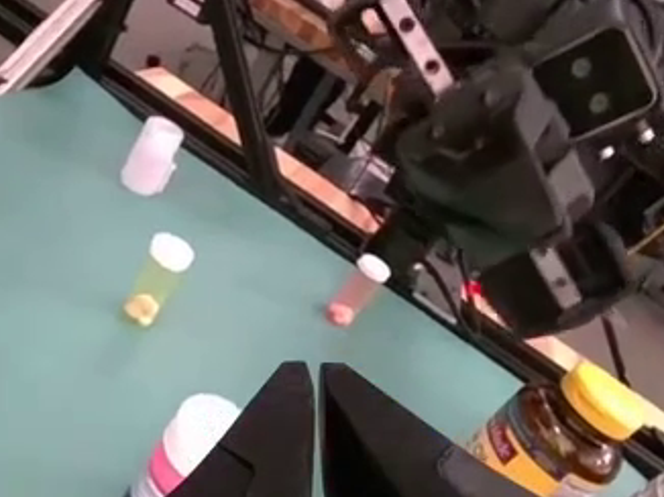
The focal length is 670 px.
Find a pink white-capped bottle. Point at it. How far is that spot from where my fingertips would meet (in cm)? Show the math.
Where the fingertips would meet: at (328, 400), depth ≈ 10.9 cm
Pink white-capped bottle: at (371, 275), depth ≈ 55.0 cm
Ahead = object depth − fingertip depth = 55.0 − 10.9 = 44.1 cm
Right of the fingertips ≈ 7.8 cm
Down from the fingertips ≈ -2.8 cm
Straight-line distance = √(ahead² + right² + down²) = √(44.1² + 7.8² + (-2.8)²) = 44.9 cm
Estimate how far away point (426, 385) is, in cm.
54.9
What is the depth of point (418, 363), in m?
0.57
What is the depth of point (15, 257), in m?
0.42
